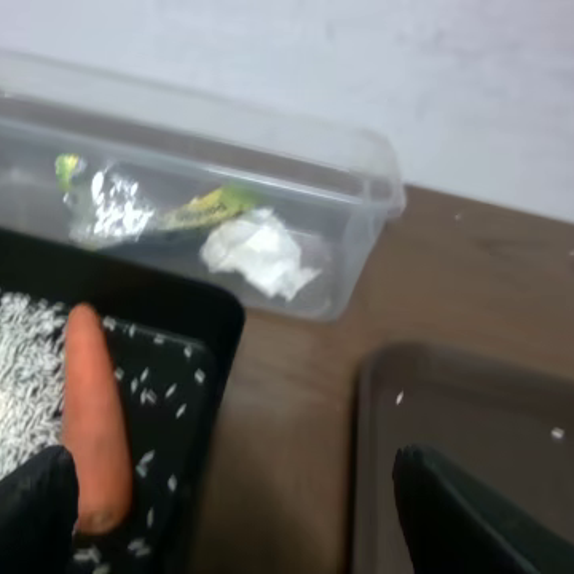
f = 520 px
the carrot, width
A) 12 millimetres
B) 25 millimetres

B

Along the viewing direction, how far away is the carrot?
A) 369 millimetres
B) 221 millimetres

B

Distance of the brown tray from the lens?
A) 320 millimetres
B) 598 millimetres
C) 1118 millimetres
D) 2090 millimetres

A

